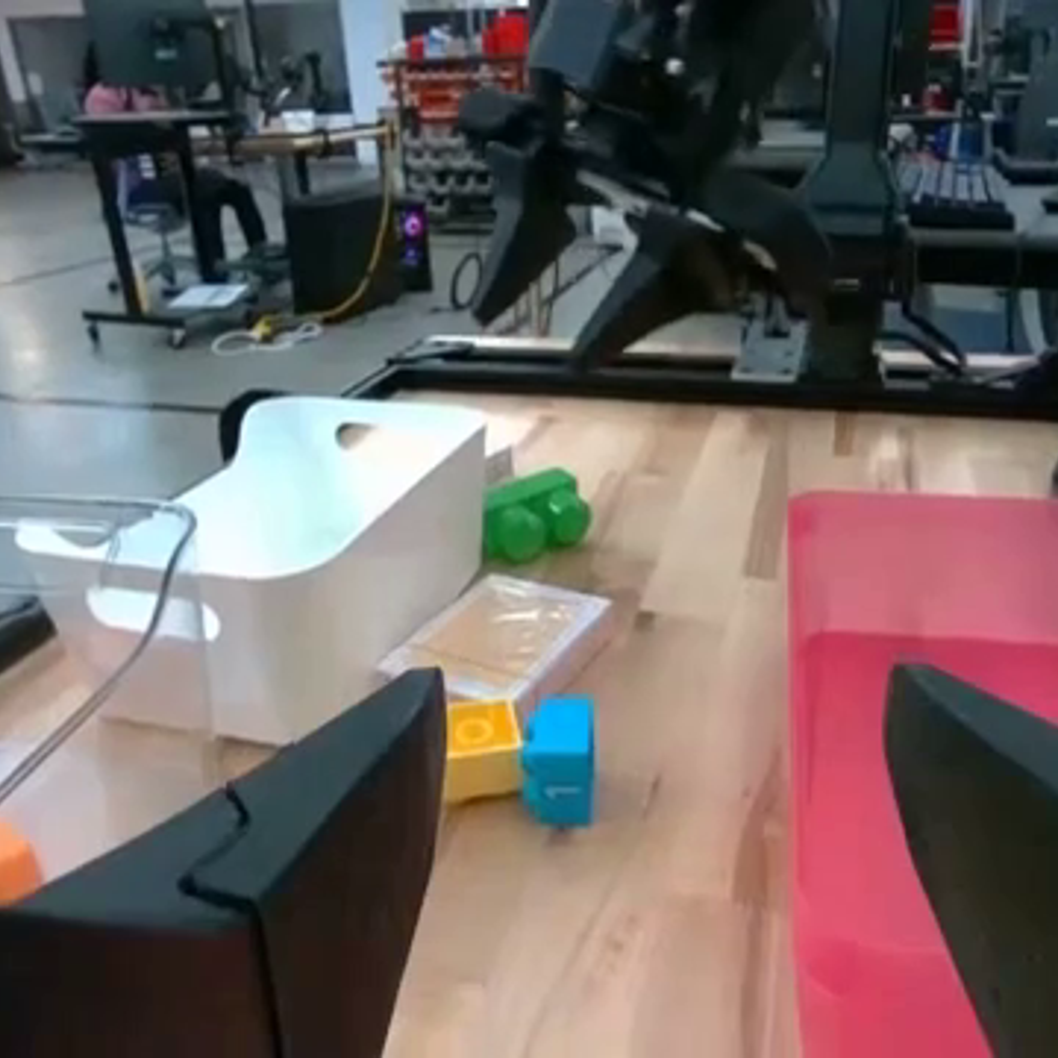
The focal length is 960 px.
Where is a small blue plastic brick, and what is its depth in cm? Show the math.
Pixel: (559, 733)
Endpoints: (556, 697), (556, 824)
Size in pixels = 824 - 697 = 127 px
Actual size ≈ 4.4 cm
Distance = focal length × actual size / size in pixels = 960 × 4.4 / 127 = 33.3 cm
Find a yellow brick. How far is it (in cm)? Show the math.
Pixel: (480, 721)
Endpoints: (483, 703), (483, 794)
Size in pixels = 794 - 703 = 91 px
Actual size ≈ 3.4 cm
Distance = focal length × actual size / size in pixels = 960 × 3.4 / 91 = 35.9 cm
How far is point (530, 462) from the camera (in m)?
0.644
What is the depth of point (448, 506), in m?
0.452
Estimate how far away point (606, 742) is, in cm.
37.6
